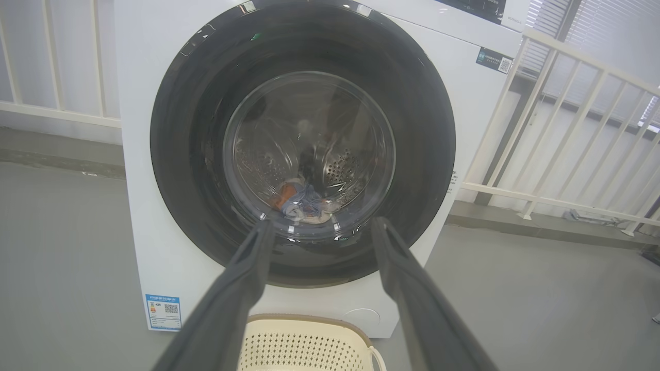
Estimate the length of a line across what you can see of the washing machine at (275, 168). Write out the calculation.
Actual span ≈ 57.2 cm
Edge pixels: (126, 168), (466, 168)
Span in pixels = 466 - 126 = 340 px
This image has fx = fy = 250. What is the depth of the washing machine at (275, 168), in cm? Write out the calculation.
Distance from the camera = focal length * actual span / span in pixels = 250 * 57.2 / 340 = 42.1 cm
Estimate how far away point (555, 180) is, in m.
1.458
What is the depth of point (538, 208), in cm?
154.2
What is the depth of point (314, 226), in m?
0.515
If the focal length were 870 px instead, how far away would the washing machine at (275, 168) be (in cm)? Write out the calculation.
Distance from the camera = focal length * actual span / span in pixels = 870 * 57.2 / 340 = 146.4 cm
